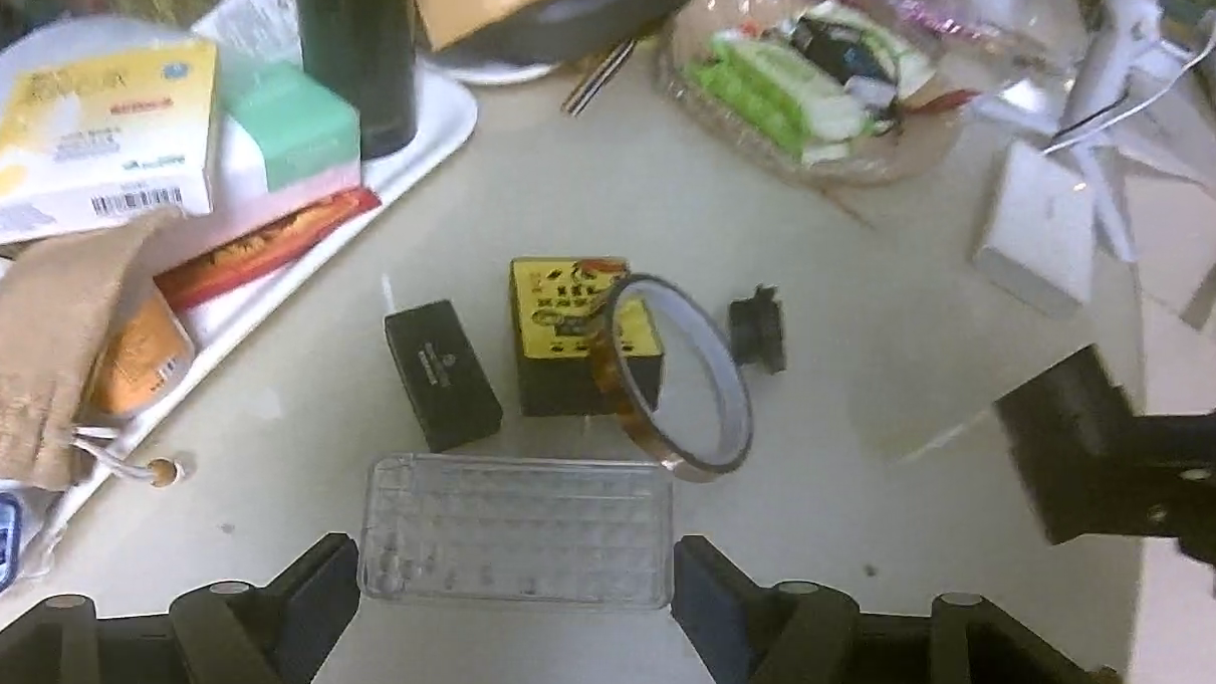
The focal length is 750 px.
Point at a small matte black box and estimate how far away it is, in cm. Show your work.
Position in the image: (443, 369)
Opposite edges: (404, 389), (478, 360)
Apparent span = √((478 − 404)² + (389 − 360)²) = 79 px
True span ≈ 3.3 cm
Depth = focal length × true span ÷ apparent span = 750 × 3.3 ÷ 79 = 31.3 cm
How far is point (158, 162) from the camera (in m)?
0.276
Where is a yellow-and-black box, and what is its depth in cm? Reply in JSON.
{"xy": [573, 336], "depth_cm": 28.2}
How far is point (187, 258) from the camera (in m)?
0.336
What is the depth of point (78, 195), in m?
0.269
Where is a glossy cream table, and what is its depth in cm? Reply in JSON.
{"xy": [823, 271], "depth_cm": 37.8}
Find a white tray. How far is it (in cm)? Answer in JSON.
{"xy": [443, 146], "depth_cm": 40.4}
